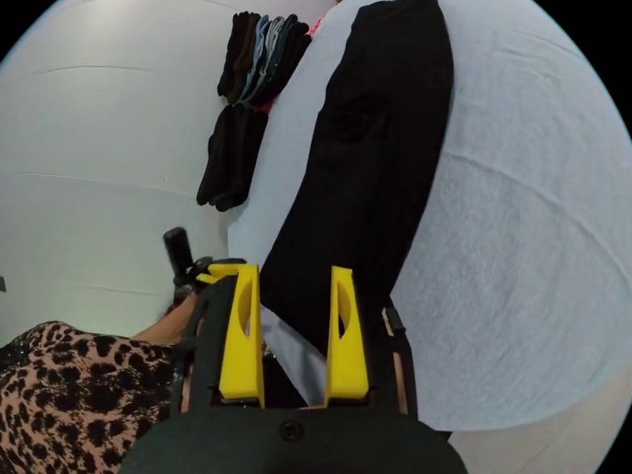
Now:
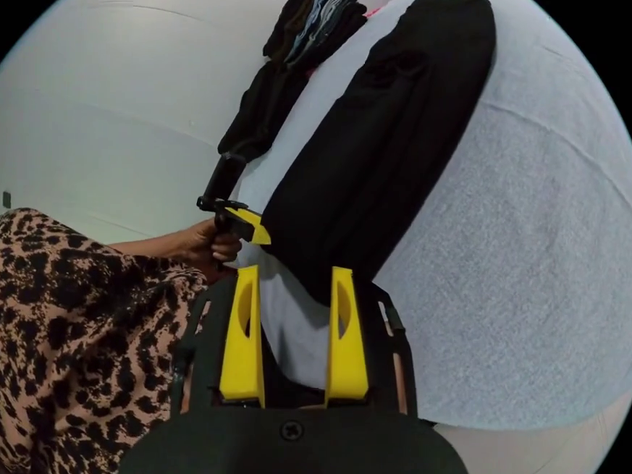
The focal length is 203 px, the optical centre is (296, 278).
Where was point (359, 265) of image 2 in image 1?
hidden
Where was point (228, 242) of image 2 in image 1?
hidden
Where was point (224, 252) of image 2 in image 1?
hidden
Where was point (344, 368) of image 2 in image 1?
on the gripper
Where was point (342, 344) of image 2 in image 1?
on the gripper
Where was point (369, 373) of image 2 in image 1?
on the gripper
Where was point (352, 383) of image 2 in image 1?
on the gripper
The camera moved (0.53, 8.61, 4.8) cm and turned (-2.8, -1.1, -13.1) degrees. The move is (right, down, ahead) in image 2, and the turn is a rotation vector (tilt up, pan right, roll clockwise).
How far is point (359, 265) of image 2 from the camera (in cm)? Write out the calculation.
Match in image 1: hidden, so can't triangulate
Depth ≈ 20.8 cm
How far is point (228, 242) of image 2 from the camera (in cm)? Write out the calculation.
Match in image 1: hidden, so can't triangulate
Depth ≈ 36.9 cm
